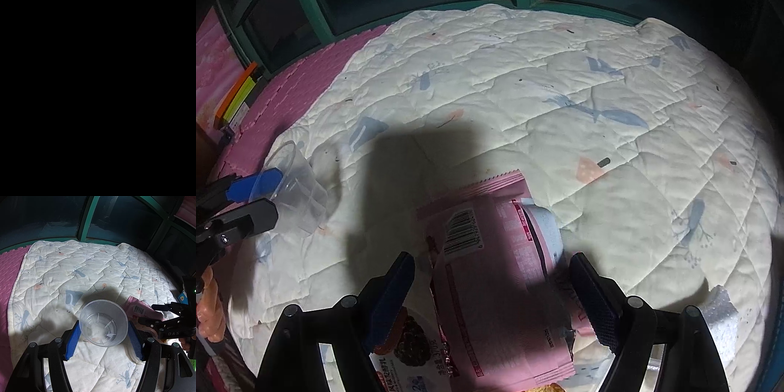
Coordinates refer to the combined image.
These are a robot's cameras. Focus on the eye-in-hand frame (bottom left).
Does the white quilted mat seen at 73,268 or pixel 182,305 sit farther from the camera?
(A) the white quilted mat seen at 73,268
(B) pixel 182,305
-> A
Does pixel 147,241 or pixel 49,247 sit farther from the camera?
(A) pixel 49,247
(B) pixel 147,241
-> B
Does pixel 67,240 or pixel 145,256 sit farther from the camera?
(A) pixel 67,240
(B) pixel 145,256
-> B
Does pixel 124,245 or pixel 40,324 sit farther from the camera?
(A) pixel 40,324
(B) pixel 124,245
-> B
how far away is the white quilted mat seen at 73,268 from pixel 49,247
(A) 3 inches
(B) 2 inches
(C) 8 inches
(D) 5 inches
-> C
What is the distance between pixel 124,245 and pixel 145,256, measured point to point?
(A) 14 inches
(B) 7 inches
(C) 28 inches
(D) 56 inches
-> B
